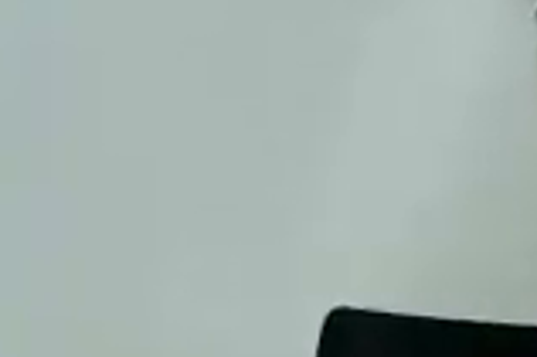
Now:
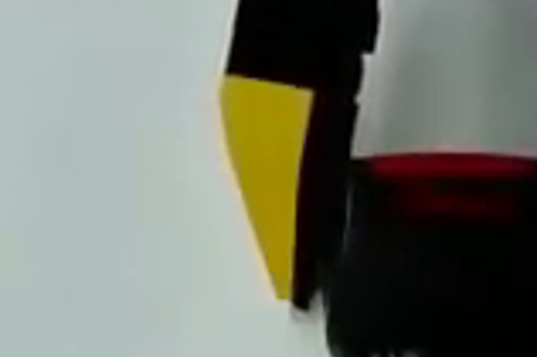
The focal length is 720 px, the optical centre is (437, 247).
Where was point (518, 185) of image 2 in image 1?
moved
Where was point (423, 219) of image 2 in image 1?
moved
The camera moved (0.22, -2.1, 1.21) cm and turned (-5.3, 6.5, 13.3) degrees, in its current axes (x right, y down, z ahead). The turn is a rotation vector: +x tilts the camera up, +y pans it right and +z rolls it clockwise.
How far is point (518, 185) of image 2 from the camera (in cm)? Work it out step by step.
Match in image 1: it moved, so can't triangulate
Depth ≈ 13.7 cm
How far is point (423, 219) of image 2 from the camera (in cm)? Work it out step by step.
Match in image 1: it moved, so can't triangulate
Depth ≈ 13.4 cm
